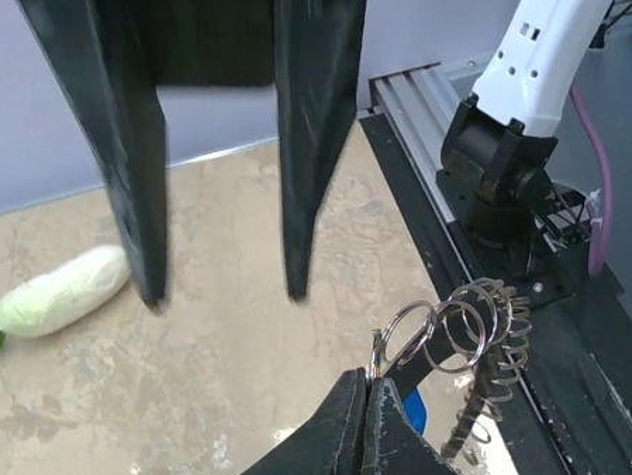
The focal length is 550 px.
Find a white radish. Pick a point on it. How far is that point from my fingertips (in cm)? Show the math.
Where the fingertips would meet: pixel (368, 387), depth ~ 14.8 cm
White radish: pixel (49, 302), depth ~ 50.5 cm
Ahead = object depth - fingertip depth = 50.5 - 14.8 = 35.7 cm
Right of the fingertips ~ -31.6 cm
Down from the fingertips ~ -1.9 cm
Straight-line distance = sqrt(ahead**2 + right**2 + down**2) = sqrt(35.7**2 + (-31.6)**2 + (-1.9)**2) = 47.7 cm
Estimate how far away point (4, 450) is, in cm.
47.2
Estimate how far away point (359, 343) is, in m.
0.510
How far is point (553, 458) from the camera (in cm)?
44.0
